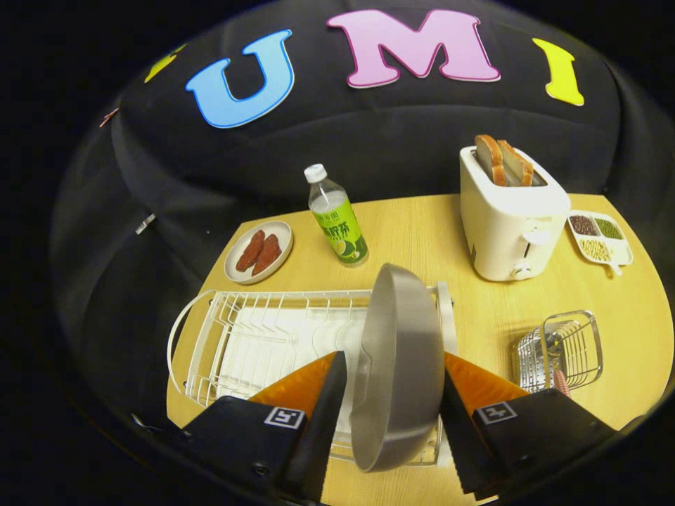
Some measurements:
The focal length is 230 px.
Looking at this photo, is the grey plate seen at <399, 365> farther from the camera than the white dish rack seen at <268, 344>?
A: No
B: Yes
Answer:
A
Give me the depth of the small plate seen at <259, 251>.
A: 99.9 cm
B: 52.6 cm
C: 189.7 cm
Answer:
B
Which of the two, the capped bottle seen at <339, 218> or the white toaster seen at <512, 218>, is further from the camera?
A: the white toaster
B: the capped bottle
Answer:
B
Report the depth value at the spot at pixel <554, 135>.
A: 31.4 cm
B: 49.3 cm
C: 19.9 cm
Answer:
A
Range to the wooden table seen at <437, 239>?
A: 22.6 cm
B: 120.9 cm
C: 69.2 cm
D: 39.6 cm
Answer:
D
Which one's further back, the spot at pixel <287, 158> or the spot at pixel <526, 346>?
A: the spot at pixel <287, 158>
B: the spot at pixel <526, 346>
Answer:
A
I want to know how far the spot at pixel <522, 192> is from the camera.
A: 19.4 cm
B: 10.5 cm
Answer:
A
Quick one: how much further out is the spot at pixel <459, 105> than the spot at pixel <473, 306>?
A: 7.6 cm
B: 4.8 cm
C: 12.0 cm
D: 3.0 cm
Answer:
A
